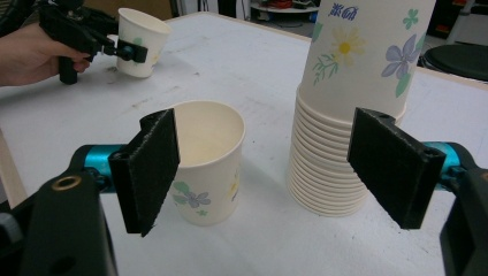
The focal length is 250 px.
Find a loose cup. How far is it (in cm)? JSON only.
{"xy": [207, 167], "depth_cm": 14.9}
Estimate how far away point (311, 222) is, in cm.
20.2
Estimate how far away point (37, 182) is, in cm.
24.3
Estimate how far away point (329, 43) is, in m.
0.135
